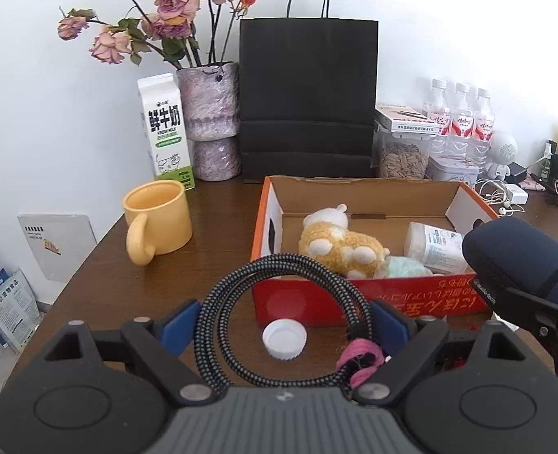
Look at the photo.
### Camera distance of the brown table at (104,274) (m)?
0.376 m

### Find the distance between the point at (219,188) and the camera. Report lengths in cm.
59.0 cm

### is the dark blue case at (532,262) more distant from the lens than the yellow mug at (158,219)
no

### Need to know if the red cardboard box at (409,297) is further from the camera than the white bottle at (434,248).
no

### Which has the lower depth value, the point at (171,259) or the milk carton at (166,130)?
the point at (171,259)

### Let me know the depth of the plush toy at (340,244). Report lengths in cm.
34.0 cm

